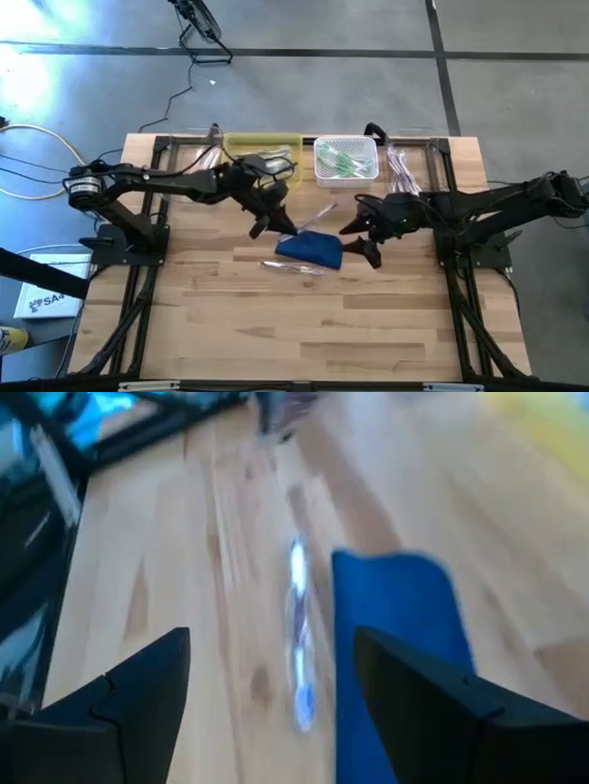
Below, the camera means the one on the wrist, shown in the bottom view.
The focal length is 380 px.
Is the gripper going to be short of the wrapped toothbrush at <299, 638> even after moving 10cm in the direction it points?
Yes.
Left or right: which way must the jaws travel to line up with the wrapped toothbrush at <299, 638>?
Right.
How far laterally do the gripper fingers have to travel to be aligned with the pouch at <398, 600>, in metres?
Right: 0.117m.
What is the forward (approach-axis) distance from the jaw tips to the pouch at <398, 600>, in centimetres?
18.8cm.
